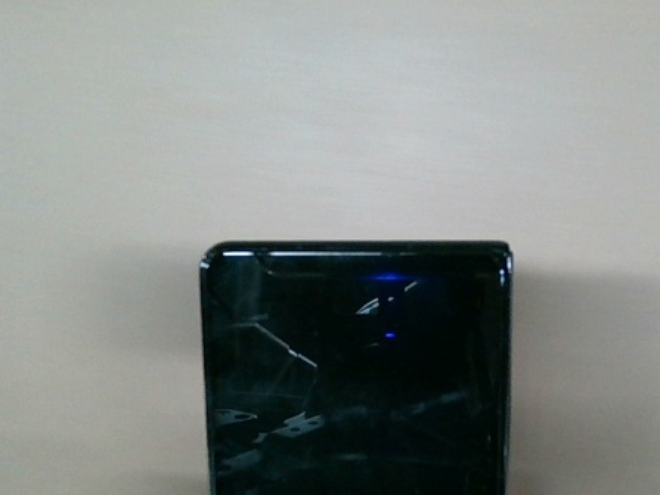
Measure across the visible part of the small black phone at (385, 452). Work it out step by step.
True span ≈ 6.6 cm
Edge pixels: (210, 452), (505, 452)
Span in the image = 505 - 210 = 295 px
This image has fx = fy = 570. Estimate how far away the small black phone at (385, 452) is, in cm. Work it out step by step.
Distance from the camera = focal length * true span / span in the image = 570 * 6.6 / 295 = 12.8 cm
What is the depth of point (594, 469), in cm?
19.0
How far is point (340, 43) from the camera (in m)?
0.17
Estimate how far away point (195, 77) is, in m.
0.17
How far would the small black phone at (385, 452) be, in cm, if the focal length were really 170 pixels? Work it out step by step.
Distance from the camera = focal length * true span / span in the image = 170 * 6.6 / 295 = 3.8 cm
